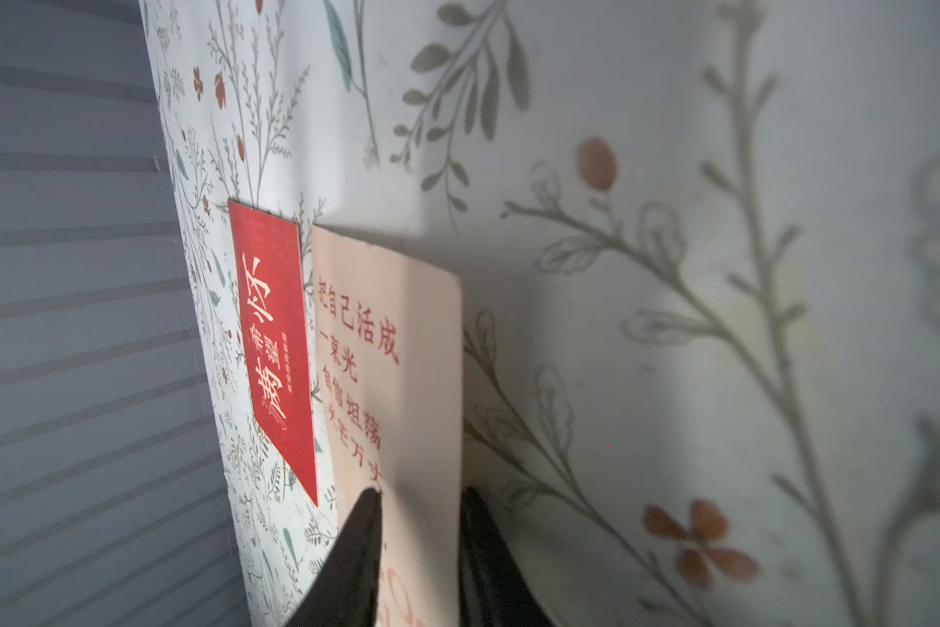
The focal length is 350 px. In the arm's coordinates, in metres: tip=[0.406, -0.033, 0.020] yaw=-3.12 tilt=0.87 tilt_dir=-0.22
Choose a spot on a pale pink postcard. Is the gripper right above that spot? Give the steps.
Pale pink postcard: at (388, 299)
Spot straight below the gripper: (425, 508)
Gap right in the image ≈ -0.017 m
Gap up in the image ≈ 0.050 m
Image right, in the arm's axes = (cos(yaw), sin(yaw)) = (cos(-3.12), sin(-3.12)) = (-1.000, -0.022)
Image up, in the arm's axes = (-sin(yaw), cos(yaw)) = (0.022, -1.000)
Move = gap right * image right + gap up * image up = -0.017 * (-1.000, -0.022) + 0.050 * (0.022, -1.000) = (0.018, -0.050) m
Goal = tip + move = (0.406, -0.033) + (0.018, -0.050) = (0.424, -0.083) m
Length of the move = sqrt(0.018^2 + (-0.050)^2) = 0.053 m
Lined up (within 0.02 m)? 0.053 >= 0.02, so no
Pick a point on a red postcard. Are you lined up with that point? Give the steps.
Red postcard: at (266, 236)
Spot straight below the gripper: (425, 508)
Gap right in the image ≈ -0.114 m
Gap up in the image ≈ 0.058 m
Image right, in the arm's axes = (cos(yaw), sin(yaw)) = (cos(-3.12), sin(-3.12)) = (-1.000, -0.022)
Image up, in the arm's axes = (-sin(yaw), cos(yaw)) = (0.022, -1.000)
Move = gap right * image right + gap up * image up = -0.114 * (-1.000, -0.022) + 0.058 * (0.022, -1.000) = (0.115, -0.055) m
Goal = tip + move = (0.406, -0.033) + (0.115, -0.055) = (0.521, -0.088) m
Length of the move = sqrt(0.115^2 + (-0.055)^2) = 0.127 m
Lined up (within 0.02 m)? 0.127 >= 0.02, so no
